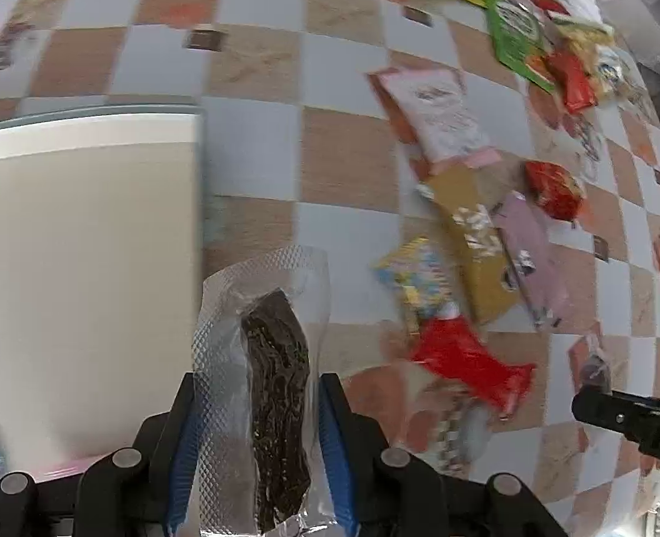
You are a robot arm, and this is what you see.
Prompt: Quick check: how far is the point at (475, 336) from the point at (207, 39)? In centimeters, please.
Response: It comes to 26 cm.

Prompt: which one closer to camera, the point at (576, 155) or the point at (10, 44)?
Response: The point at (10, 44) is the nearer one.

Prompt: Can you measure the point at (365, 54) to the point at (576, 155)? In centimeters, please.
Response: Estimated: 21 cm.

Prompt: quick check: the point at (365, 54) or the point at (414, 369) closer to cam?
Response: The point at (414, 369) is closer to the camera.

Prompt: Report the depth value at the point at (475, 336). In centimeters, please.
Response: Close to 22 cm.

